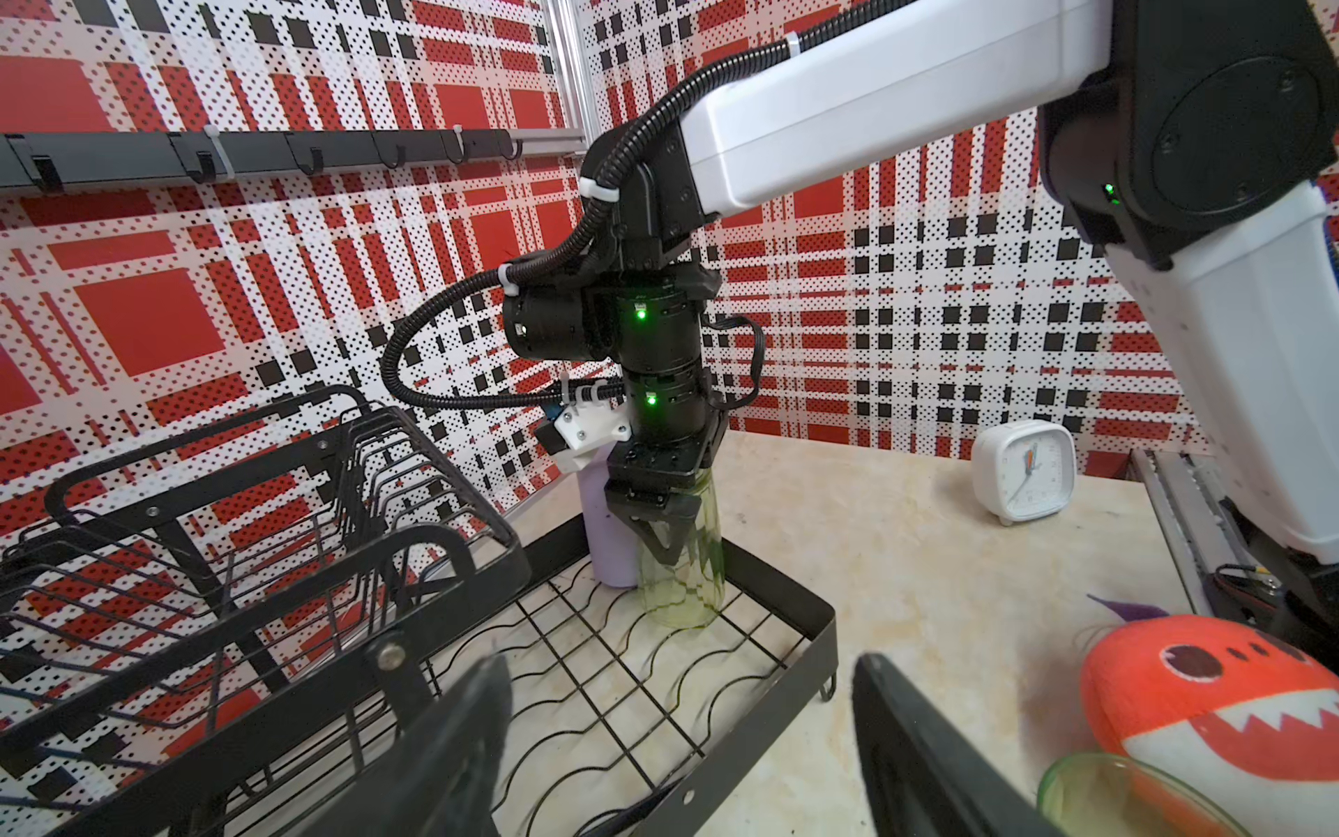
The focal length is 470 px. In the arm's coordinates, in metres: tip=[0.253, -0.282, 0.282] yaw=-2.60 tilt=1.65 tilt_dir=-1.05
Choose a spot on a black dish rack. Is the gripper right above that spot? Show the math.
Black dish rack: at (300, 600)
Going straight down, the gripper lands: below the picture
Gap right in the picture ≈ -0.116 m
Gap up in the picture ≈ 0.042 m
Picture right, in the arm's axes = (cos(yaw), sin(yaw)) = (cos(-2.60), sin(-2.60)) = (-0.857, -0.516)
Picture up, in the arm's axes = (-sin(yaw), cos(yaw)) = (0.516, -0.857)
Move = gap right * picture right + gap up * picture up = -0.116 * (-0.857, -0.516) + 0.042 * (0.516, -0.857) = (0.121, 0.024) m
Goal = tip + move = (0.253, -0.282) + (0.121, 0.024) = (0.374, -0.258) m
Length of the move = sqrt(0.121^2 + 0.024^2) = 0.123 m
Lined up (within 0.02 m)? 0.123 >= 0.02, so no
